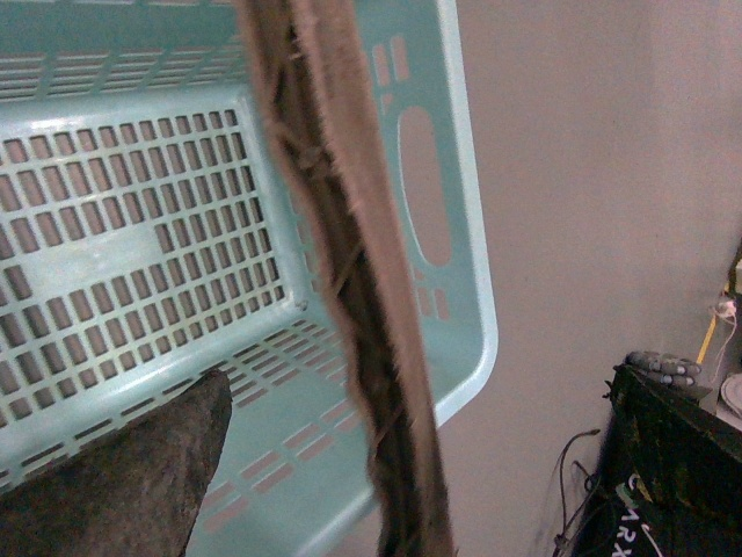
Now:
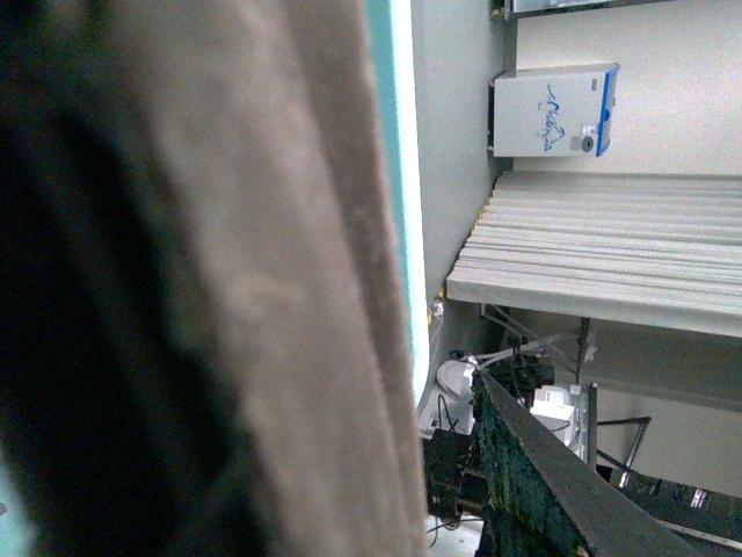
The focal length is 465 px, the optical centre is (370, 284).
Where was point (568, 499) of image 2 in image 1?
on the gripper
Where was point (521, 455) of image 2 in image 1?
on the gripper
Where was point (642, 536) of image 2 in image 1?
on the gripper
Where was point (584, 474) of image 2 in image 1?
on the gripper
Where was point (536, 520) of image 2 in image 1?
on the gripper
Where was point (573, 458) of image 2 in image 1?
on the gripper
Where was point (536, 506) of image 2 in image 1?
on the gripper
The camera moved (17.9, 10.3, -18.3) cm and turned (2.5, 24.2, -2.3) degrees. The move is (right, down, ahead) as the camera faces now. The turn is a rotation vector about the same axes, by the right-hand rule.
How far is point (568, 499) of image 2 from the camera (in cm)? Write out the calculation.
Match in image 1: it moves with the camera, so can't triangulate
Depth ~ 6.4 cm
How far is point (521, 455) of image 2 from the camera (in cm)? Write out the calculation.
Match in image 1: it moves with the camera, so can't triangulate
Depth ~ 7.5 cm
